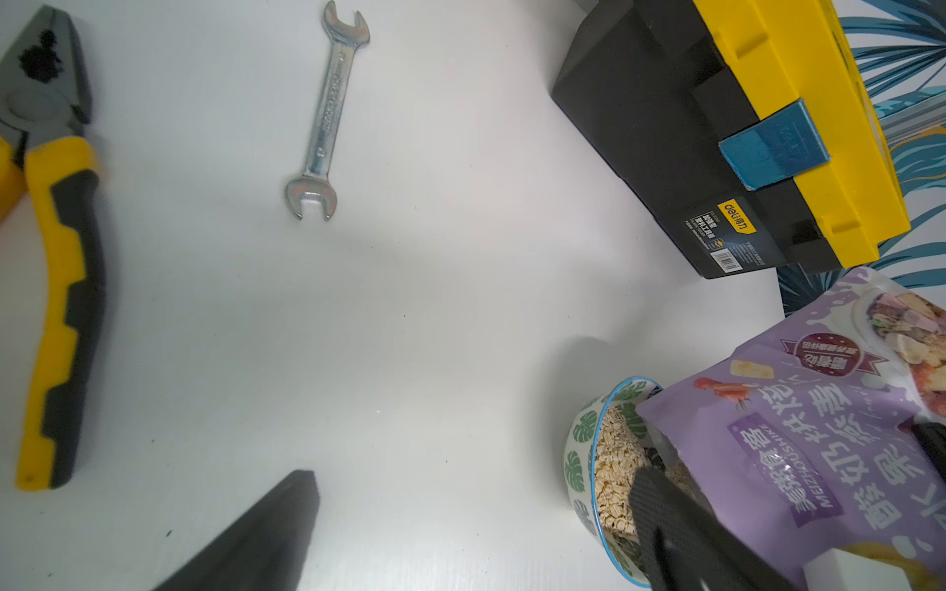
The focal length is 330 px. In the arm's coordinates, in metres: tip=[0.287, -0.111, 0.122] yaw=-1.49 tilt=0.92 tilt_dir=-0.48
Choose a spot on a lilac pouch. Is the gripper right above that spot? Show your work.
Lilac pouch: at (786, 427)
Where the gripper would land: (357, 439)
Gap right in the picture ~ 0.225 m
Gap up in the picture ~ 0.003 m
Picture right, in the arm's axes = (cos(yaw), sin(yaw)) = (cos(-1.49), sin(-1.49)) = (0.081, -0.997)
Picture up, in the arm's axes = (-sin(yaw), cos(yaw)) = (0.997, 0.081)
Move = gap right * picture right + gap up * picture up = 0.225 * (0.081, -0.997) + 0.003 * (0.997, 0.081) = (0.021, -0.224) m
New position = tip + move = (0.287, -0.111) + (0.021, -0.224) = (0.308, -0.335) m
Length of the move = sqrt(0.021**2 + (-0.224)**2) = 0.225 m
Lined up (within 0.02 m)? 0.225 >= 0.02, so no
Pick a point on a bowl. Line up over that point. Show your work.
Bowl: at (635, 388)
Where the gripper would land: (357, 439)
Gap right in the picture ~ 0.189 m
Gap up in the picture ~ 0.026 m
Picture right, in the arm's axes = (cos(yaw), sin(yaw)) = (cos(-1.49), sin(-1.49)) = (0.081, -0.997)
Picture up, in the arm's axes = (-sin(yaw), cos(yaw)) = (0.997, 0.081)
Move = gap right * picture right + gap up * picture up = 0.189 * (0.081, -0.997) + 0.026 * (0.997, 0.081) = (0.041, -0.186) m
New position = tip + move = (0.287, -0.111) + (0.041, -0.186) = (0.328, -0.297) m
Length of the move = sqrt(0.041**2 + (-0.186)**2) = 0.190 m
Already lined up (within 0.02 m)? 0.190 >= 0.02, so no
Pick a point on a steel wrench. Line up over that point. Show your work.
Steel wrench: at (310, 187)
Where the gripper would land: (357, 439)
Gap right in the picture ~ -0.041 m
Gap up in the picture ~ 0.129 m
Picture right, in the arm's axes = (cos(yaw), sin(yaw)) = (cos(-1.49), sin(-1.49)) = (0.081, -0.997)
Picture up, in the arm's axes = (-sin(yaw), cos(yaw)) = (0.997, 0.081)
Move = gap right * picture right + gap up * picture up = -0.041 * (0.081, -0.997) + 0.129 * (0.997, 0.081) = (0.125, 0.051) m
New position = tip + move = (0.287, -0.111) + (0.125, 0.051) = (0.412, -0.060) m
Length of the move = sqrt(0.125**2 + 0.051**2) = 0.135 m
Already lined up (within 0.02 m)? 0.135 >= 0.02, so no
